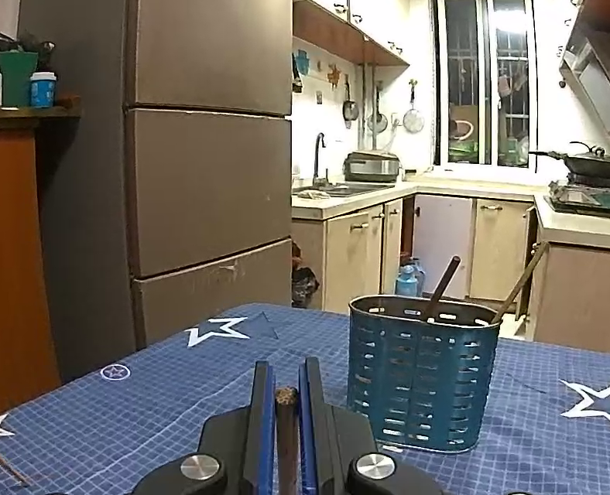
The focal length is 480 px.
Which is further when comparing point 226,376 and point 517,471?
point 226,376

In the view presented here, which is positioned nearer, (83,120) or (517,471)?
(517,471)

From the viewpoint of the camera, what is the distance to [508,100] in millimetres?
3170

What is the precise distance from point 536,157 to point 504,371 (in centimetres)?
298.6

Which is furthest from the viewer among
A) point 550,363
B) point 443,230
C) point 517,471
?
point 443,230

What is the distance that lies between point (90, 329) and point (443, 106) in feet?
10.06

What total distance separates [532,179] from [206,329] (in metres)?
3.00

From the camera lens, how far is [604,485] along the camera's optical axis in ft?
1.14

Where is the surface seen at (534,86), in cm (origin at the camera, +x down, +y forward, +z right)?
(-116.3, 303.6, 167.3)

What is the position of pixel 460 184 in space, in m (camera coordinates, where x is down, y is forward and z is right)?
(-0.414, 3.019, 1.026)

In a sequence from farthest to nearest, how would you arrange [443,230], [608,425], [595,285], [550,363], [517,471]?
[443,230] → [595,285] → [550,363] → [608,425] → [517,471]

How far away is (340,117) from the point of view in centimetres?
316.7

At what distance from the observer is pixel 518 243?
8.976ft

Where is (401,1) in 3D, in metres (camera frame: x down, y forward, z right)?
(-1.736, 3.017, 0.698)

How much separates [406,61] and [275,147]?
91.47 inches

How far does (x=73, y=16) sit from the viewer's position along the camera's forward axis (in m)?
0.95

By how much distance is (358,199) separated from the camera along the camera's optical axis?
2.07 metres

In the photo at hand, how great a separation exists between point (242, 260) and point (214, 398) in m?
0.66

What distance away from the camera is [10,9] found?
3.556ft

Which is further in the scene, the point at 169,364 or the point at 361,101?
the point at 361,101

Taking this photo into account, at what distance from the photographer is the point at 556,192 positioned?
193.7 centimetres

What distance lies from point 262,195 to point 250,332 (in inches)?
21.23

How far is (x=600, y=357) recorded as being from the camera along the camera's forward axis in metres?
0.62
